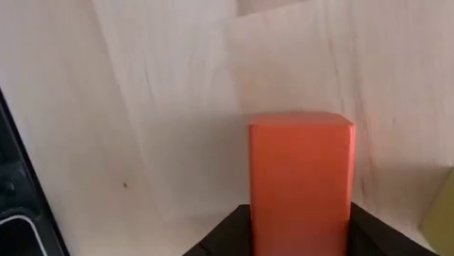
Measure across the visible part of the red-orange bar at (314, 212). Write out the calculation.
Real size: about 2.8 cm
Endpoints: (251, 212), (349, 212)
Apparent size = 349 - 251 = 98 px
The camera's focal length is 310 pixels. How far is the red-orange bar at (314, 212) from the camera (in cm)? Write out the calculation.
Depth = focal length * real size / apparent size = 310 * 2.8 / 98 = 8.9 cm
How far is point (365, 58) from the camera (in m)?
0.107
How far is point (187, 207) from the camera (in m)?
0.130
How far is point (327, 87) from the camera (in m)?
0.111
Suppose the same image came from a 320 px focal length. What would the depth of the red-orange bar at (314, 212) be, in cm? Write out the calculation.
Depth = focal length * real size / apparent size = 320 * 2.8 / 98 = 9.1 cm
